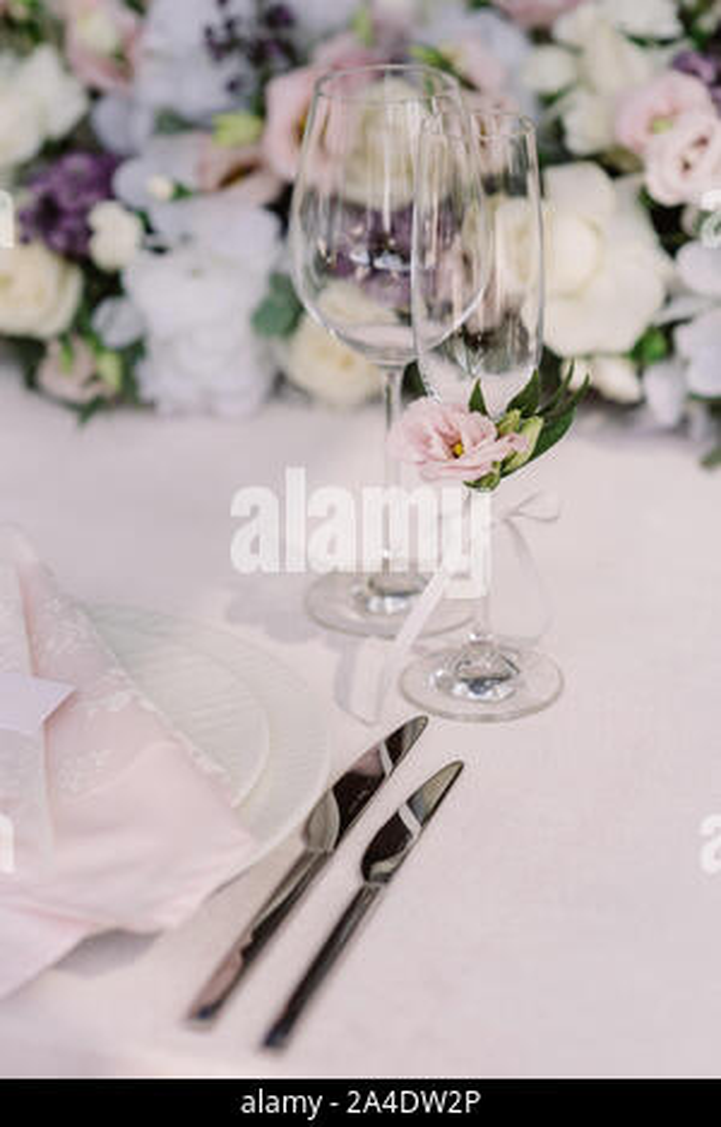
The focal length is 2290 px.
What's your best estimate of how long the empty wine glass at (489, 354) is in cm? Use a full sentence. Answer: The actual length of the empty wine glass at (489, 354) is close to 23.3 cm.
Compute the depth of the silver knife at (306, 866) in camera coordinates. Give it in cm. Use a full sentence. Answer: The camera sees the silver knife at (306, 866) at a depth of 78.8 cm.
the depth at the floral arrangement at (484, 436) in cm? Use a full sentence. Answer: The photo places the floral arrangement at (484, 436) at a depth of 86.1 cm.
